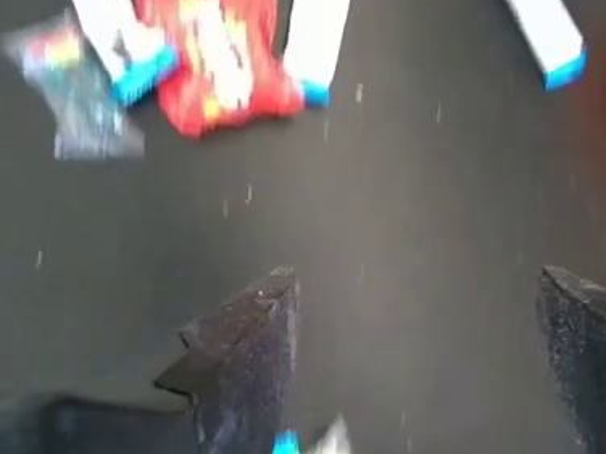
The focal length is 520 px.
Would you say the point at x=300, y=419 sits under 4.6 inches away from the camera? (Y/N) N
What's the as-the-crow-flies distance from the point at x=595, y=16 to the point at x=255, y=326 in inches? around 13.8 inches
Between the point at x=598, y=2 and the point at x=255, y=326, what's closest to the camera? the point at x=255, y=326
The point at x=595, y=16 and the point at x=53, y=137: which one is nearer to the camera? the point at x=53, y=137
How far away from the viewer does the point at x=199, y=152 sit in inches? around 10.8 inches
